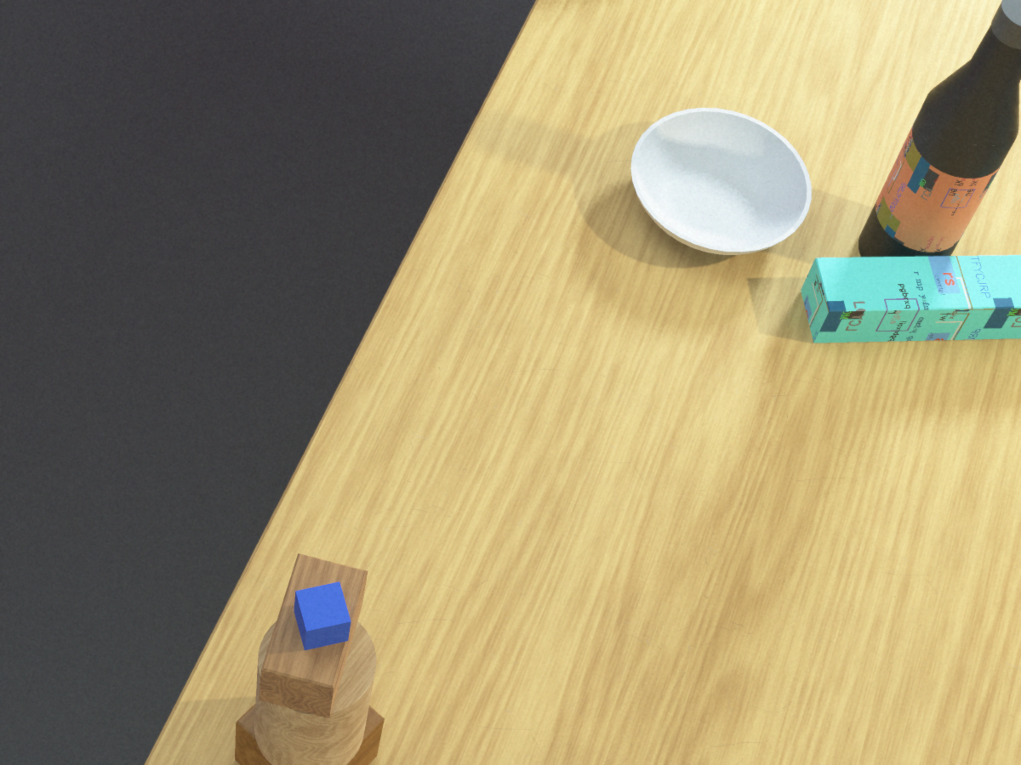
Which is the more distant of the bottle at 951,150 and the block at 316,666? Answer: the bottle
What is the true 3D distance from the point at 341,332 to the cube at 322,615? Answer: approx. 146 cm
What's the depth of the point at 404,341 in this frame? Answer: approx. 116 cm
